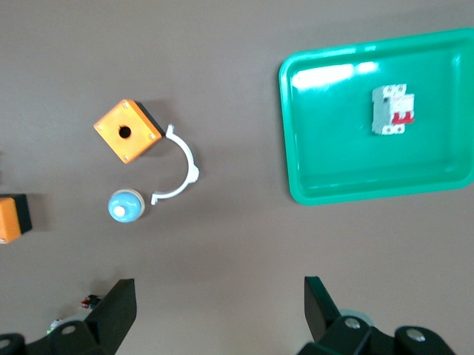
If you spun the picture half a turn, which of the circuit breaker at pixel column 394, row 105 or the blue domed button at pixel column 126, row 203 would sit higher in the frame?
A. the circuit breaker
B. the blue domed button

B. the blue domed button

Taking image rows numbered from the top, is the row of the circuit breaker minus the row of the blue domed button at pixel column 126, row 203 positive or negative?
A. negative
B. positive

A. negative

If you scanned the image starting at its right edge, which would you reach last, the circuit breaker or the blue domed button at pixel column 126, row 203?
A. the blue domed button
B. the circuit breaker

A. the blue domed button

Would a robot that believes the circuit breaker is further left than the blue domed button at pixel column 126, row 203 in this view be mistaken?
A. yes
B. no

A. yes

